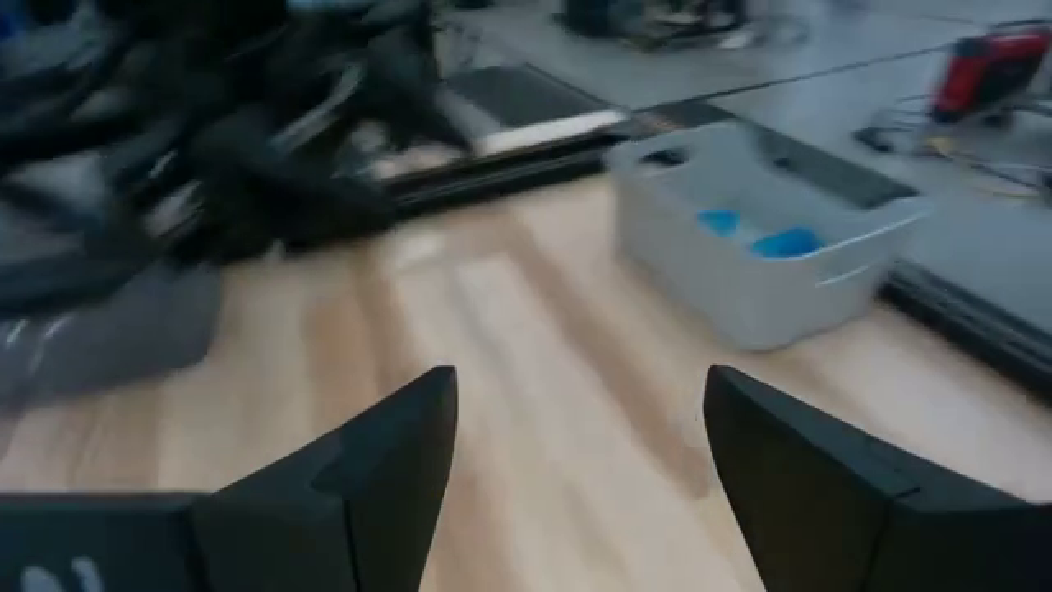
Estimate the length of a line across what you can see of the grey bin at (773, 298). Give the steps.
Real size ≈ 19.6 cm
Edge pixels: (617, 183), (874, 291)
Apparent size = √((874 − 617)² + (291 − 183)²) = 279 px
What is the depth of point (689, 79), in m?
3.13
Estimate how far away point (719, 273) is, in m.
0.34
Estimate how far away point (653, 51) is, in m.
3.71
